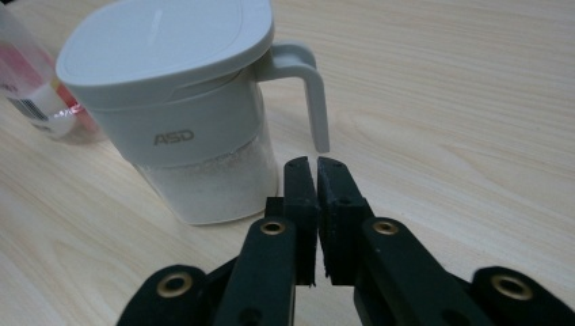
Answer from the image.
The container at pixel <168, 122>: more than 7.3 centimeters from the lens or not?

yes

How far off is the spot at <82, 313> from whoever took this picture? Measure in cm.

16.7 centimeters

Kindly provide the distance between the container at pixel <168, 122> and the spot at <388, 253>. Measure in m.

0.097 meters

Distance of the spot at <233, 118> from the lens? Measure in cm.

12.9 centimeters

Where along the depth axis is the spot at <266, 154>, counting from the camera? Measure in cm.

17.3 centimeters

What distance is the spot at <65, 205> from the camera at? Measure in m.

0.213 meters

